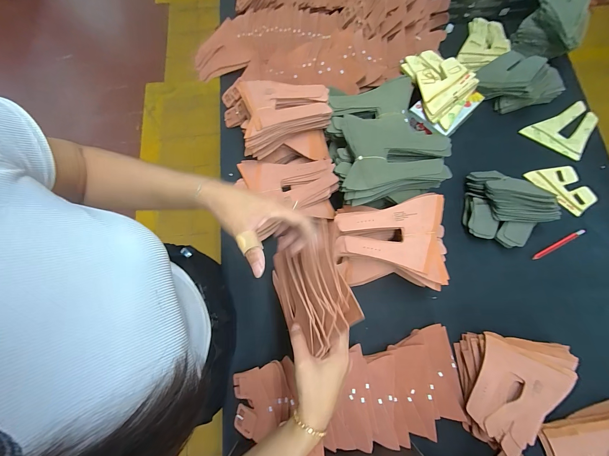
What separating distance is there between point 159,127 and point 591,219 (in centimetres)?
190.5

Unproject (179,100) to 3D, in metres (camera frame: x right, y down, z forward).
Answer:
(-0.759, -0.777, 1.646)

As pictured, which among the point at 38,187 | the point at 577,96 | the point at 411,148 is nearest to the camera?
the point at 38,187

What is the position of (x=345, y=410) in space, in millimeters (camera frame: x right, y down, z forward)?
(75, 336, 500)

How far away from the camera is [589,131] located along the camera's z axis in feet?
2.297

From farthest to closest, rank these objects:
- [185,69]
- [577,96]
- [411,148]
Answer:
[185,69] → [577,96] → [411,148]

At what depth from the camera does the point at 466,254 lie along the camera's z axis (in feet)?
2.044

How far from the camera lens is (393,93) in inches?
24.67

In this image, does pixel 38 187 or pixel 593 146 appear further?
pixel 593 146

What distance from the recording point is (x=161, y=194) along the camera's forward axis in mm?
329

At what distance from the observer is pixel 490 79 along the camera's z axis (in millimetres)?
692

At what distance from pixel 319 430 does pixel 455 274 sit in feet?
1.516

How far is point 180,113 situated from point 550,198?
5.779ft

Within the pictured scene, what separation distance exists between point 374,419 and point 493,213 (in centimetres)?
48.6

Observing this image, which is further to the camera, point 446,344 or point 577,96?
point 577,96

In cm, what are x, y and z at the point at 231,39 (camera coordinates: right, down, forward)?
(-19.8, -51.0, 73.4)

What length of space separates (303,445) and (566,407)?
1.940ft

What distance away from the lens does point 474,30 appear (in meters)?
0.769

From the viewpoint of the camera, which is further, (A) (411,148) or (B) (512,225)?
(B) (512,225)

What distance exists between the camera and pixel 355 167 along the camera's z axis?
52.8cm

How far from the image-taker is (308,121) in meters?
0.582

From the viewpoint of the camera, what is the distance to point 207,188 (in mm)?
314

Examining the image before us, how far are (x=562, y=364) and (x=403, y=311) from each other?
0.282m
